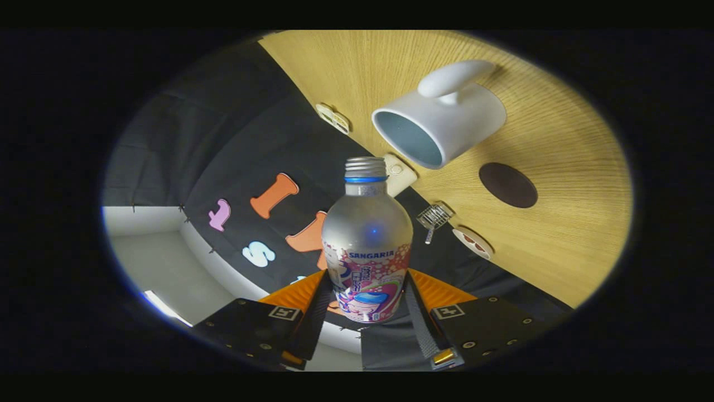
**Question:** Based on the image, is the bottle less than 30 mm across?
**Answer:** No

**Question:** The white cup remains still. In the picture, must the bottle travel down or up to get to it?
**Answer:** Up

